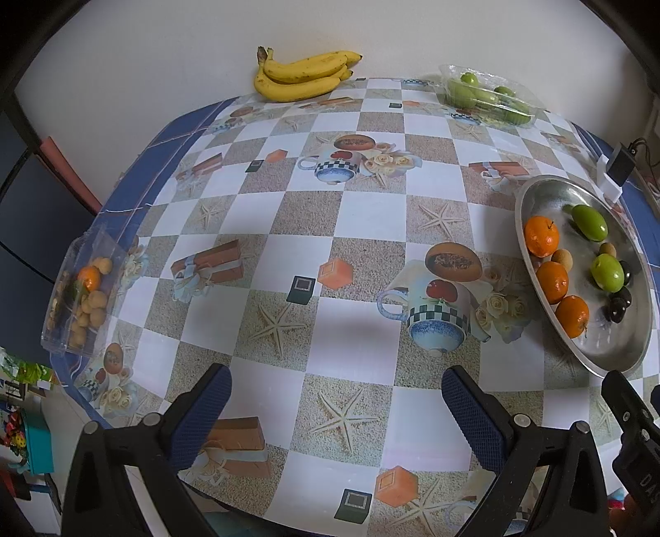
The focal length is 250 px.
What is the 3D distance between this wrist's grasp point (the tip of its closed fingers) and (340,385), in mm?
59

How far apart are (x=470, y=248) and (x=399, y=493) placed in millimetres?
212

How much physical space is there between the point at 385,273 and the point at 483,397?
146 millimetres

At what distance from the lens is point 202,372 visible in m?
0.196

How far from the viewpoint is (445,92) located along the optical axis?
1.120 feet

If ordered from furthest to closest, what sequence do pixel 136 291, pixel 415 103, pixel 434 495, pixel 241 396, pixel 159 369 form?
pixel 415 103 → pixel 136 291 → pixel 159 369 → pixel 241 396 → pixel 434 495

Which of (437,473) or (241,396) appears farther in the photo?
(241,396)

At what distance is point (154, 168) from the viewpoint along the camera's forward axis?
0.380 metres

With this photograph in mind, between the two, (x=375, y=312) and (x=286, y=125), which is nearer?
(x=375, y=312)

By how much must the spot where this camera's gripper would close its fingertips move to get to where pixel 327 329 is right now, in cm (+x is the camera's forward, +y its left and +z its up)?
(6.6, 0.5, 0.5)

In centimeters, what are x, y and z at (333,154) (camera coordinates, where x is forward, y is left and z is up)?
(28.3, 0.0, 16.9)

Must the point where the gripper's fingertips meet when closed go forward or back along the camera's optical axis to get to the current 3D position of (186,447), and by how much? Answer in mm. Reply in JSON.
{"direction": "back", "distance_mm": 70}

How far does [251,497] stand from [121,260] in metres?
0.359

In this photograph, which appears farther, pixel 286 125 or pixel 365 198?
pixel 286 125

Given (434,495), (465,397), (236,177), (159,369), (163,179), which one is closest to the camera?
(465,397)

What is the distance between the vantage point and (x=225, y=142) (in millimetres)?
350

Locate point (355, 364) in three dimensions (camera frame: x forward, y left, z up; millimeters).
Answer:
(182, -16, -55)

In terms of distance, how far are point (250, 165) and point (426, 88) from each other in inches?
14.80

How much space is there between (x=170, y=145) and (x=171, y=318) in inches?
17.74

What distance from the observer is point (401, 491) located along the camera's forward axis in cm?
13.3

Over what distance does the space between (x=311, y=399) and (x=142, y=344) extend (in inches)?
7.97

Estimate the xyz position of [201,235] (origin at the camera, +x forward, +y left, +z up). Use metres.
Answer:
(0.264, 0.156, 0.065)

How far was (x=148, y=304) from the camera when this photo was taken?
238 mm

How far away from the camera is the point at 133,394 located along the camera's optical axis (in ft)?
0.632

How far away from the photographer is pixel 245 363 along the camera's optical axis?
0.195 meters

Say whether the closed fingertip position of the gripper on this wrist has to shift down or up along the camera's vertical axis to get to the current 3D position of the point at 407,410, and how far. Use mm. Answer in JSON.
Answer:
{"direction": "down", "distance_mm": 51}

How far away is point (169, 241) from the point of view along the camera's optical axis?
0.892 ft
